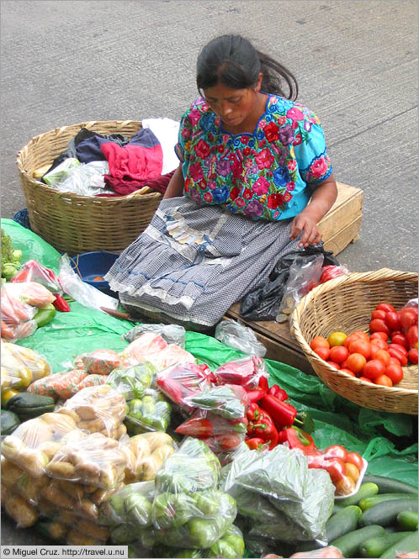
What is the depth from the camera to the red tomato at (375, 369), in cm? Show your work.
Opposite edges: (363, 376), (381, 361)
True span across the line of sight ≈ 9.2 cm
Span in the image = √((381 - 363)² + (376 - 361)²) = 23 px
Focal length ≈ 700 px
Depth = focal length × true span / span in the image = 700 × 9.2 / 23 = 280.0 cm
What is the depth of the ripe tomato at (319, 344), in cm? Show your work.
Opposite edges: (309, 345), (329, 345)
True span across the line of sight ≈ 8.4 cm
Span in the image = 329 - 309 = 20 px
Depth = focal length × true span / span in the image = 700 × 8.4 / 20 = 294.0 cm
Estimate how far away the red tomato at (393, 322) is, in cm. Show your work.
Opposite edges: (392, 312), (392, 330)
True span across the line of sight ≈ 8.1 cm
Span in the image = 330 - 312 = 18 px
Depth = focal length × true span / span in the image = 700 × 8.1 / 18 = 315.0 cm
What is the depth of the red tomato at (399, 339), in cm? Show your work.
Opposite edges: (391, 337), (408, 344)
True span across the line of sight ≈ 8.2 cm
Span in the image = √((408 - 391)² + (344 - 337)²) = 18 px
Depth = focal length × true span / span in the image = 700 × 8.2 / 18 = 318.9 cm
